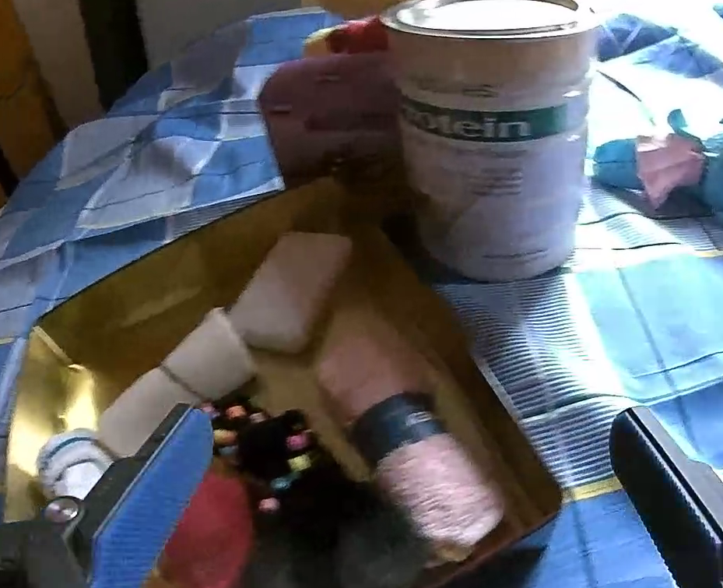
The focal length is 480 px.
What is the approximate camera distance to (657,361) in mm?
234

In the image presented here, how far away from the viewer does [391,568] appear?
14.9 centimetres

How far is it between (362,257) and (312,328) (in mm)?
70

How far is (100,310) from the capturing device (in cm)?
34.1

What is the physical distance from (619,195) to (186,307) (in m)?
0.354

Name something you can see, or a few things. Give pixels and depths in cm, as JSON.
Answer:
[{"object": "cream roll", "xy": [196, 367], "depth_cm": 25.5}, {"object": "blue checked cloth", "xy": [688, 314], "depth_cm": 25.0}, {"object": "gold box", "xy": [47, 378], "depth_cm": 30.8}, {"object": "white sock", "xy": [75, 458], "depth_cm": 22.9}, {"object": "maroon block", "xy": [320, 121], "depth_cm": 32.1}, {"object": "red sock", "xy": [212, 533], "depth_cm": 19.5}]

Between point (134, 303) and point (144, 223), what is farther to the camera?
point (144, 223)

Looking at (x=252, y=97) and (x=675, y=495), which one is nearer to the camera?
(x=675, y=495)

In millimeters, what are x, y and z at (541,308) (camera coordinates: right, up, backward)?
(110, -10, -281)

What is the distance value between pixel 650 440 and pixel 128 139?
75.4 centimetres

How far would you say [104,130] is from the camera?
67.8 centimetres

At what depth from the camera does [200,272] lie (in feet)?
1.160

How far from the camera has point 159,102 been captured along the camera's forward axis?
2.295 feet

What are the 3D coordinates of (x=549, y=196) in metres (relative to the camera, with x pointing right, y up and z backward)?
(0.110, 0.057, -0.262)

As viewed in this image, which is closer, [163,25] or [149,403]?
[149,403]

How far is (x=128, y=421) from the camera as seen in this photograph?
0.246m

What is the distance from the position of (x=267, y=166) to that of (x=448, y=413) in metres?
0.336

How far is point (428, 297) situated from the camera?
237 millimetres
